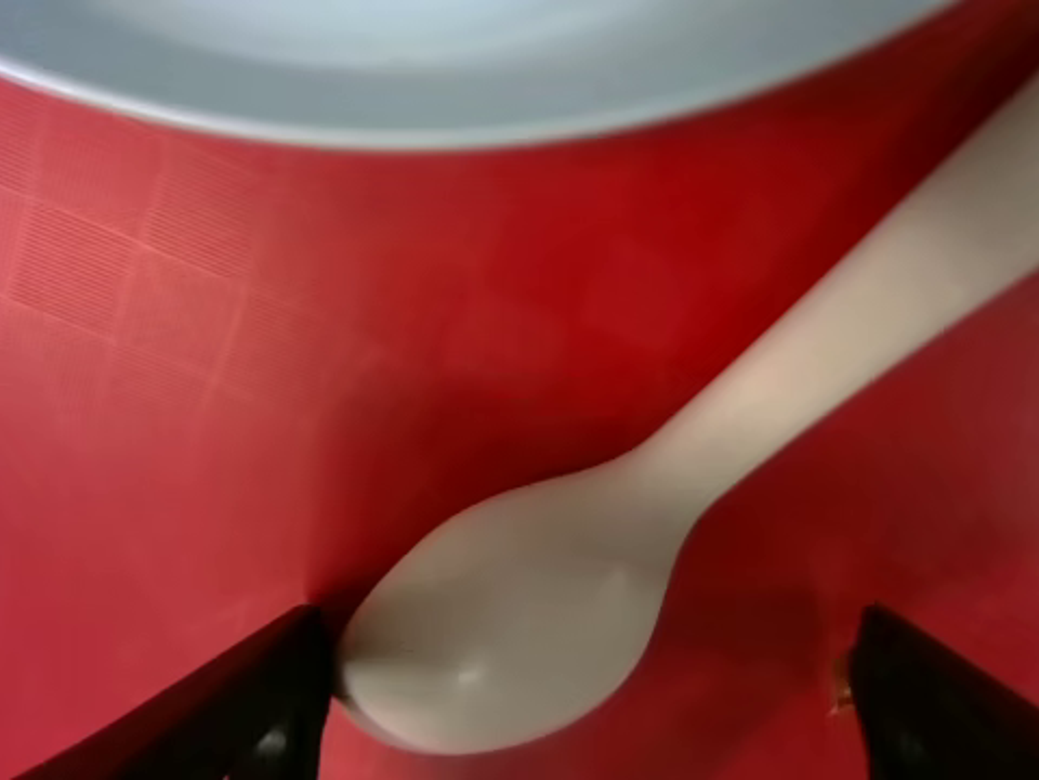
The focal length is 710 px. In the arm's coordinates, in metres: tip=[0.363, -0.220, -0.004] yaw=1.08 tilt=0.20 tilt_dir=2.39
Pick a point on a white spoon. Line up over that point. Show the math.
White spoon: at (498, 629)
Spot straight below the gripper: (591, 640)
Gap right in the image ≈ -0.013 m
Gap up in the image ≈ 0.002 m
Image right, in the arm's axes = (cos(yaw), sin(yaw)) = (cos(1.08), sin(1.08)) = (0.471, 0.882)
Image up, in the arm's axes = (-sin(yaw), cos(yaw)) = (-0.882, 0.471)
Move = gap right × image right + gap up × image up = -0.013 × (0.471, 0.882) + 0.002 × (-0.882, 0.471) = (-0.008, -0.011) m
Target = tip + move = (0.363, -0.220) + (-0.008, -0.011) = (0.355, -0.231) m
Distance to move = √((-0.008)² + (-0.011)²) = 0.014 m
Lined up to begin with (within 0.02 m)? 0.014 < 0.02, so yes
